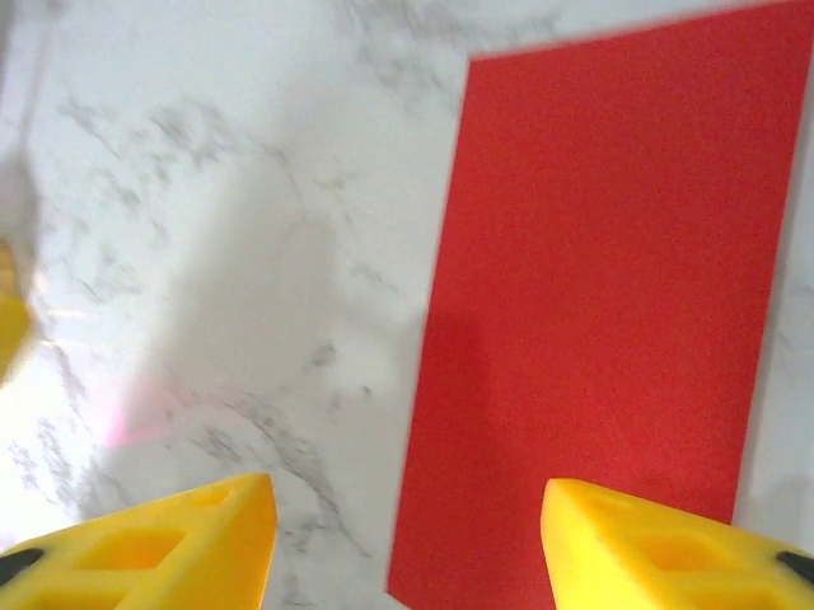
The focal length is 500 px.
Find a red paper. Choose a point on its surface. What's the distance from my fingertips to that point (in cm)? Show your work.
Where the fingertips would meet: at (409, 502), depth ≈ 9.3 cm
Red paper: at (623, 168), depth ≈ 14.5 cm
Forward = object depth − fingertip depth = 14.5 − 9.3 = 5.2 cm
Right of the fingertips ≈ 6.3 cm
Down from the fingertips ≈ -7.7 cm
Distance = √(forward² + right² + down²) = √(5.2² + 6.3² + (-7.7)²) = 11.2 cm
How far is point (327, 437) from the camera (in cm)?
20.1
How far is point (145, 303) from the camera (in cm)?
28.7
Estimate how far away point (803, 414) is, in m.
0.118
